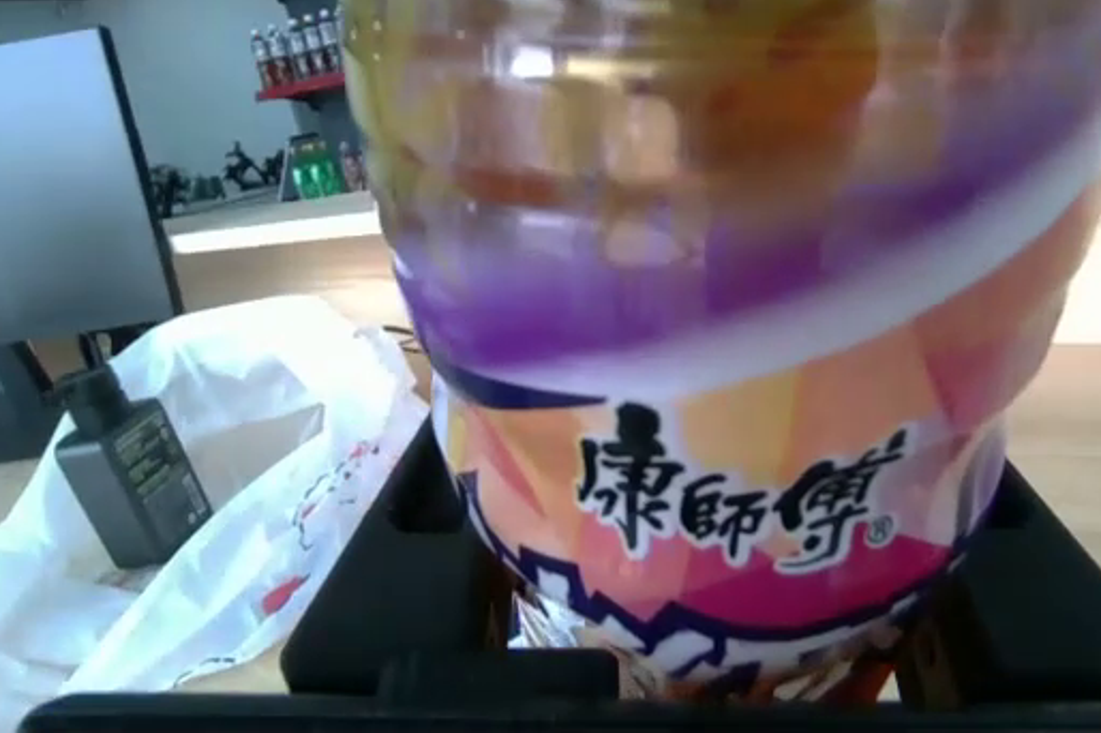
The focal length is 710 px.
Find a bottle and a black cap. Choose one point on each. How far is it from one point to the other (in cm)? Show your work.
Bottle: pixel (118, 457), depth: about 46.2 cm
Black cap: pixel (91, 397), depth: about 46.0 cm
Difference across the image: about 4.3 cm
Depth difference = 46.2 - 46.0 = 0.2 cm
Total distance = sqrt(difference across the image^2 + depth difference^2) = sqrt(4.3^2 + 0.2^2) = 4.3 cm
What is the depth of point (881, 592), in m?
0.071
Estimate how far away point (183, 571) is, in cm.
37.9
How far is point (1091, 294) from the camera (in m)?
0.505
